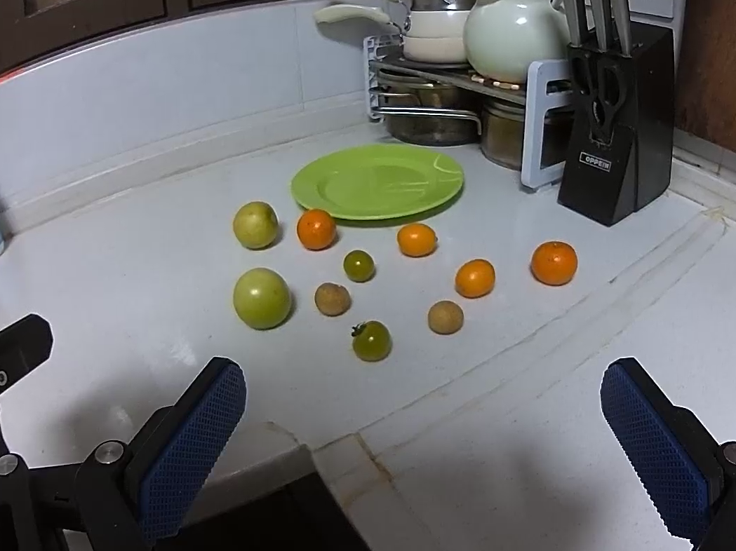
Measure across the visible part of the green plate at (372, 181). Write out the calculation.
Actual span ≈ 22.0 cm
Edge pixels: (292, 182), (463, 182)
Apparent span = 463 - 292 = 171 px
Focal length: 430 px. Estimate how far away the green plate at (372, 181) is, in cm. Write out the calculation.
Distance = focal length · actual span / apparent span = 430 · 22.0 / 171 = 55.3 cm
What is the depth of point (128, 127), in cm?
57.0
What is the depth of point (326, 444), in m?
0.25
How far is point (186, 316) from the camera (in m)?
0.35
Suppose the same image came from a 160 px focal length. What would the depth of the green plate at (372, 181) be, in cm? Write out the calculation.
Distance = focal length · actual span / apparent span = 160 · 22.0 / 171 = 20.6 cm
